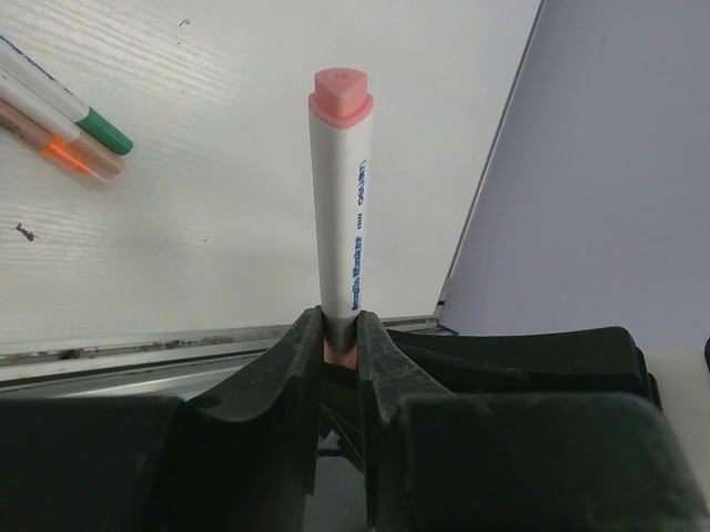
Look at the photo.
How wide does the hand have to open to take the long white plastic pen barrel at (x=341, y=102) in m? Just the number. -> 0.012
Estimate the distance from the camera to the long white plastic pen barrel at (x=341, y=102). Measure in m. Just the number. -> 0.081
